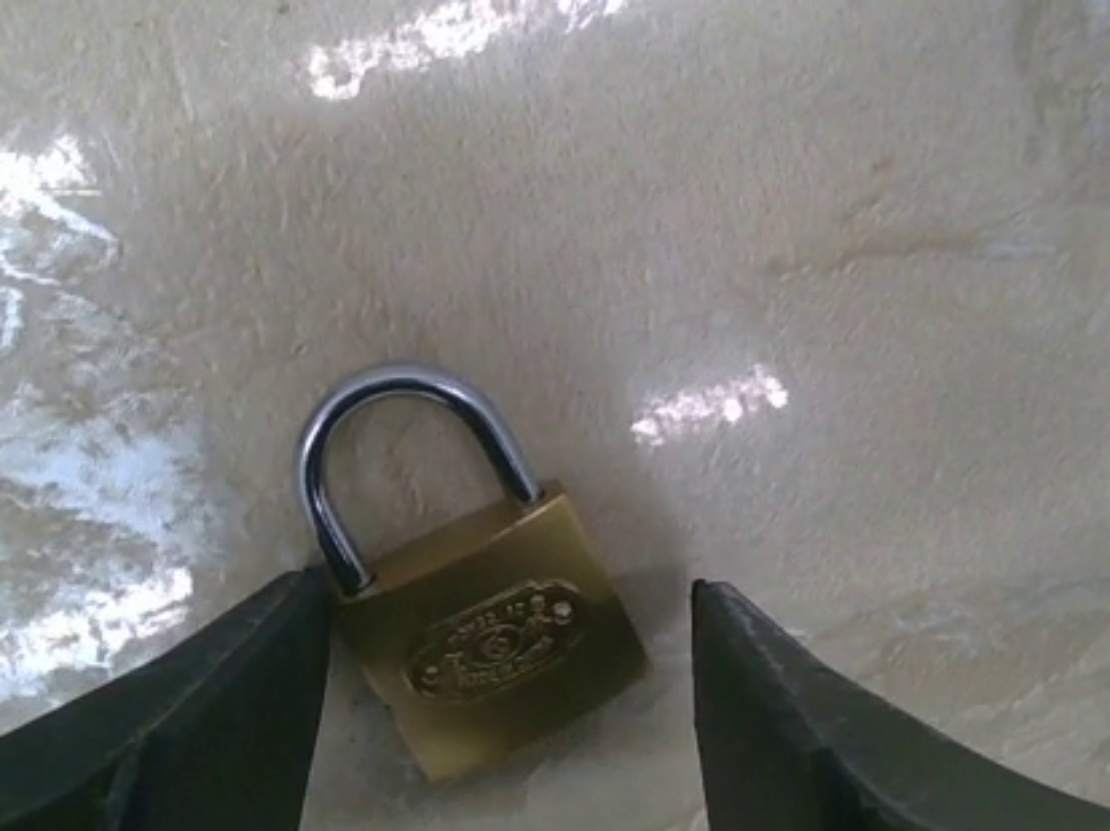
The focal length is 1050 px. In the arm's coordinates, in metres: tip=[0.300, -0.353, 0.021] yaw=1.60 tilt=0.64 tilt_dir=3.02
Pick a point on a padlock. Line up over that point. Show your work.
Padlock: at (481, 623)
Where the gripper would land: (506, 601)
Offset right in the image ≈ -0.003 m
Offset up in the image ≈ -0.002 m
Image right, in the arm's axes = (cos(yaw), sin(yaw)) = (cos(1.60), sin(1.60)) = (-0.029, 1.000)
Image up, in the arm's axes = (-sin(yaw), cos(yaw)) = (-1.000, -0.029)
Move = offset right · image right + offset up · image up = -0.003 · (-0.029, 1.000) + (-0.002) · (-1.000, -0.029) = (0.002, -0.003) m
New position = tip + move = (0.300, -0.353) + (0.002, -0.003) = (0.302, -0.356) m
Length of the move = √(0.002² + (-0.003)²) = 0.004 m
Lined up before the move (within 0.02 m)? 0.004 < 0.02, so yes
